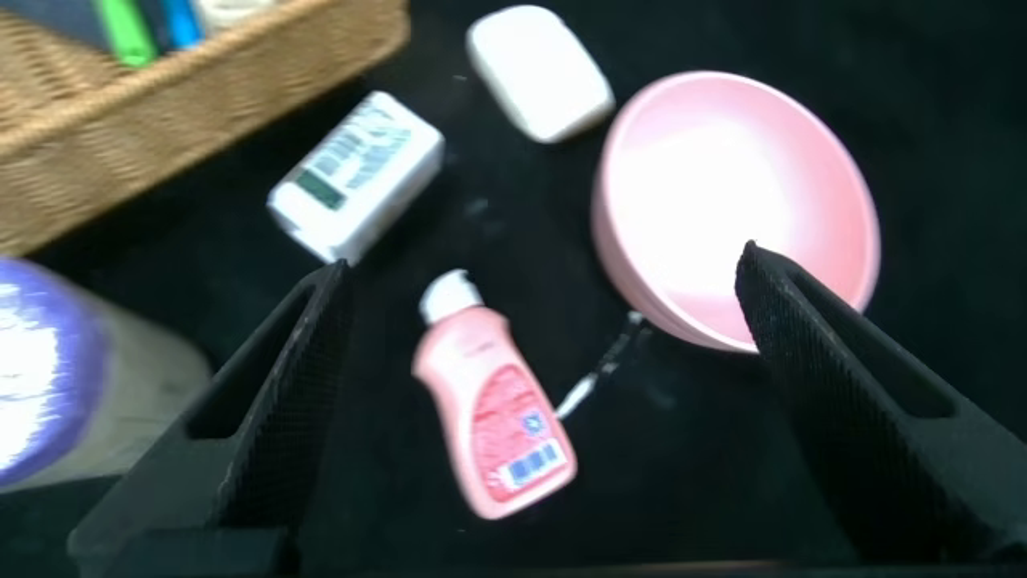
**Is the width of the pink bottle shorter than 1.8 cm? (yes/no)**
no

**To bring the pink bottle over to the white lid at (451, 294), does the robot need to move it down or up in the image?**
up

